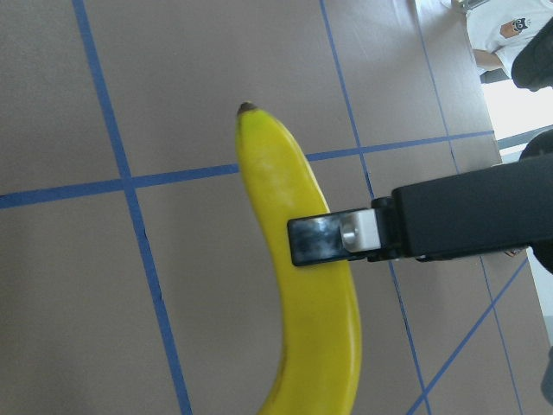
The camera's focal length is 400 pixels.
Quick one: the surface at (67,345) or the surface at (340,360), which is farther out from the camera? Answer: surface at (67,345)
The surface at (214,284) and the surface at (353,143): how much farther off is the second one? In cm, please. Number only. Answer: 23.1
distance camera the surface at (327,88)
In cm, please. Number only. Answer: 59.5
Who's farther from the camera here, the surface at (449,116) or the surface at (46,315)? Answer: surface at (449,116)
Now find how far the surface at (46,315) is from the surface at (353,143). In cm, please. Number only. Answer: 47.4
